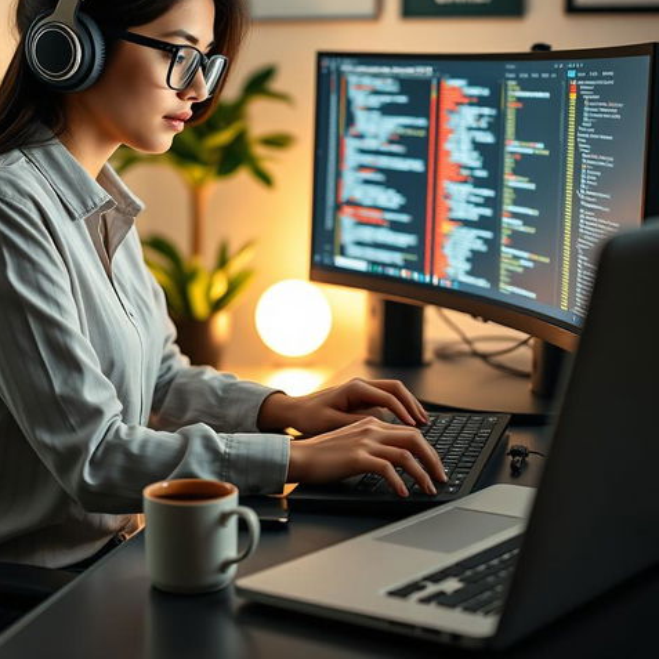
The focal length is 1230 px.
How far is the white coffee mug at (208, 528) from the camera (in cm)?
94.3
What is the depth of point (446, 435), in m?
1.324
